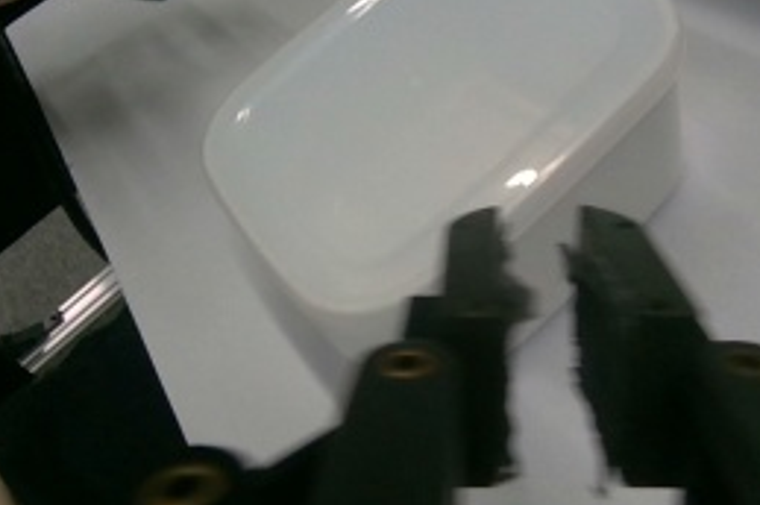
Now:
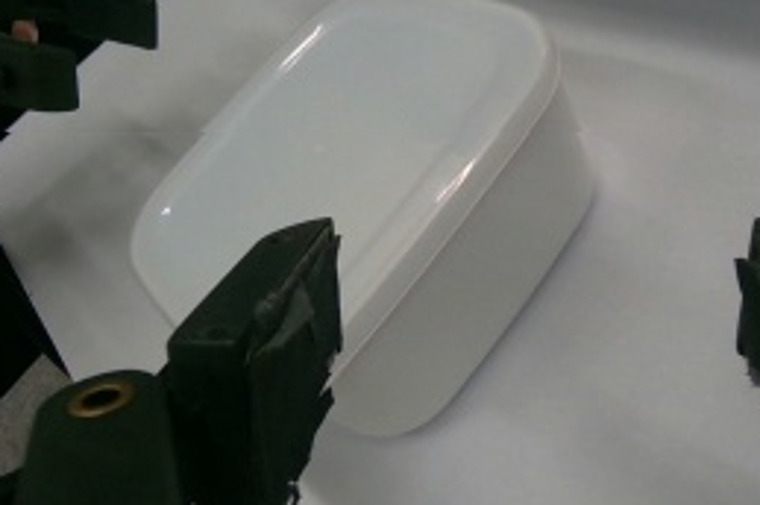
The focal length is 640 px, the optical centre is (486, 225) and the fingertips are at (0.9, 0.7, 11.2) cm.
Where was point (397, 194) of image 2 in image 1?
[496, 152]
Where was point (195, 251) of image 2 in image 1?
[275, 159]
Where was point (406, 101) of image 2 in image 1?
[513, 56]
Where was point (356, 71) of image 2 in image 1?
[462, 12]
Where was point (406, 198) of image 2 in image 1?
[506, 157]
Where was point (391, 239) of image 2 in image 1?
[489, 197]
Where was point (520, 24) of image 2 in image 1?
[652, 1]
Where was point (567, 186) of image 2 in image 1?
[660, 166]
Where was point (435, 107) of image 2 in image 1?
[545, 69]
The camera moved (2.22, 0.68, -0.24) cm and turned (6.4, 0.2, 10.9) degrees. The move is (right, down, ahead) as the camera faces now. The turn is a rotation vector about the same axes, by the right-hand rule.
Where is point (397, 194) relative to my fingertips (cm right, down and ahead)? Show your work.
Same point in image 1: (496, 152)
Lens distortion: small
Without the rotation = (496, 152) rotated by (-6.4, -0.2, -10.9) degrees = (487, 223)
Parallax in x = 487 − 397 = 90 px
Pixels from centre = 487 − 486 = 1 px
Depth = (focal length × move right − pixels from centre × move ahead) ÷ parallax = (640 × 2.22 − 1 × (-0.24)) ÷ 90 = (1420.8 − (-0.24)) ÷ 90 = 1421.04 ÷ 90 = 15.8 cm
Right of the camera = (x − centre x) × depth ÷ focal length = (397 − 486) × 15.8 ÷ 640 = -2.2 cm
Down from the camera = (y − centre y) × depth ÷ focal length = (194 − 225) × 15.8 ÷ 640 = -0.8 cm
From the fingertips = (right, down, depth) − fingertips = (-2.2, -0.8, 15.8) − (0.9, 0.7, 11.2) = (-3.1, -1.5, 4.6) cm
Between the fingers? no
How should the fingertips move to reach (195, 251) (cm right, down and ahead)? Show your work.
Same point in image 1: (275, 159)
Lens distortion: small
Without the rotation = (275, 159) rotated by (-6.4, -0.2, -10.9) degrees = (271, 271)
Parallax in x = 271 − 195 = 76 px
Pixels from centre = 271 − 486 = -215 px
Depth = (focal length × move right − pixels from centre × move ahead) ÷ parallax = (640 × 2.22 − (-215) × (-0.24)) ÷ 76 = (1420.8 − 51.6) ÷ 76 = 1369.2 ÷ 76 = 18.0 cm
Right of the camera = (x − centre x) × depth ÷ focal length = (195 − 486) × 18.0 ÷ 640 = -8.2 cm
Down from the camera = (y − centre y) × depth ÷ focal length = (251 − 225) × 18.0 ÷ 640 = 0.7 cm
From the fingertips = (right, down, depth) − fingertips = (-8.2, 0.7, 18.0) − (0.9, 0.7, 11.2) = (-9.1, 0.0, 6.8) cm
Between the fingers? no
